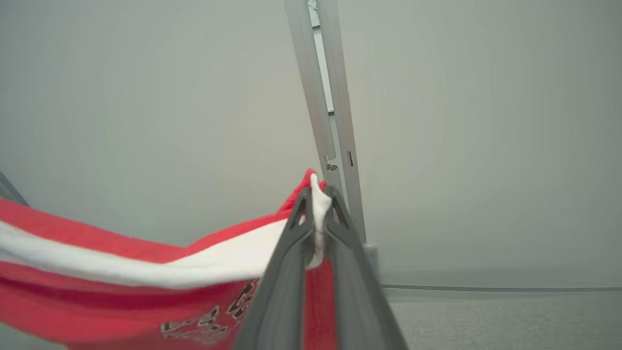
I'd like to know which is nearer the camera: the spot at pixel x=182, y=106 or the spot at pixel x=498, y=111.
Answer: the spot at pixel x=498, y=111
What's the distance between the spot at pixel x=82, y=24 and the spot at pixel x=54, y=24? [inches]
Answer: about 2.7 inches
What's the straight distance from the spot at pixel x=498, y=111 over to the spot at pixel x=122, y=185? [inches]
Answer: about 36.1 inches
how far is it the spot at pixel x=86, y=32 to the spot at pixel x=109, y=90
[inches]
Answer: about 4.7 inches
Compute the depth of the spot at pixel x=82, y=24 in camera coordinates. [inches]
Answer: about 18.2 inches
